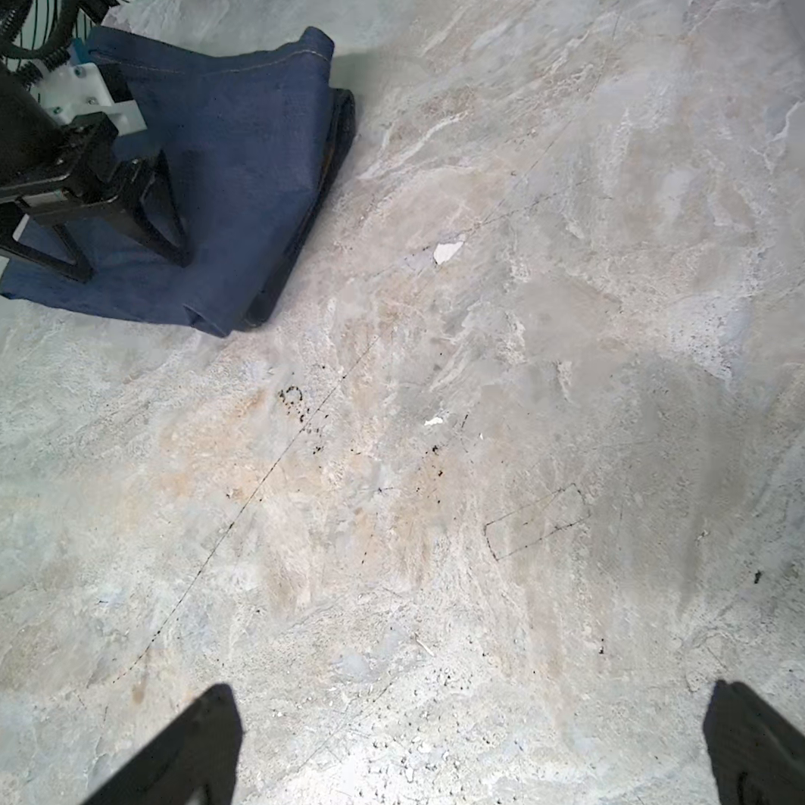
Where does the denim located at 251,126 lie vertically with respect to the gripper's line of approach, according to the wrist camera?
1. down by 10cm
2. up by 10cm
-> 2.
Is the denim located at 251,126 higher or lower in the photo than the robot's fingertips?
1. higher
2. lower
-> 1.
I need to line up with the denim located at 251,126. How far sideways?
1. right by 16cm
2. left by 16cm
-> 2.
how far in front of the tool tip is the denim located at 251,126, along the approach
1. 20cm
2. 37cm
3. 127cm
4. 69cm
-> 2.
